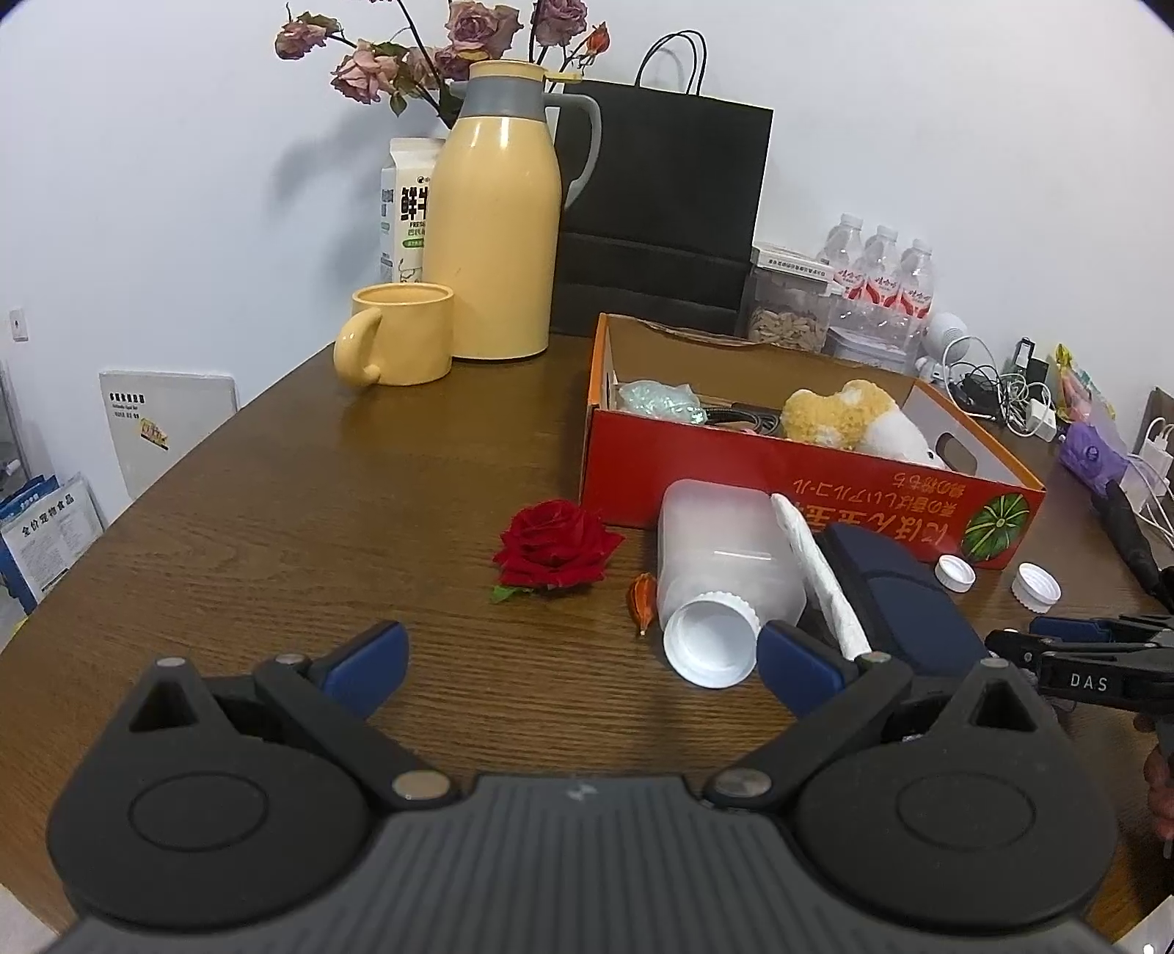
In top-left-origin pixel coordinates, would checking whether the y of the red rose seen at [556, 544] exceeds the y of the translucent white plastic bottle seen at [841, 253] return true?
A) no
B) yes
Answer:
B
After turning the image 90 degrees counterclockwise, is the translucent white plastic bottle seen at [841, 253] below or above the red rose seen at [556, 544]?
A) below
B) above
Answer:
B
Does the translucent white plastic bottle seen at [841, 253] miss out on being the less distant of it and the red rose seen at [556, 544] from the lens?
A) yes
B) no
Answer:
A
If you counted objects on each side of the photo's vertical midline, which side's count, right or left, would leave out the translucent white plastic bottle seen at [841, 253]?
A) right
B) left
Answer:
B
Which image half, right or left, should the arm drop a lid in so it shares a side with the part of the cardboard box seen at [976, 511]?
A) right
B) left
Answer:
A
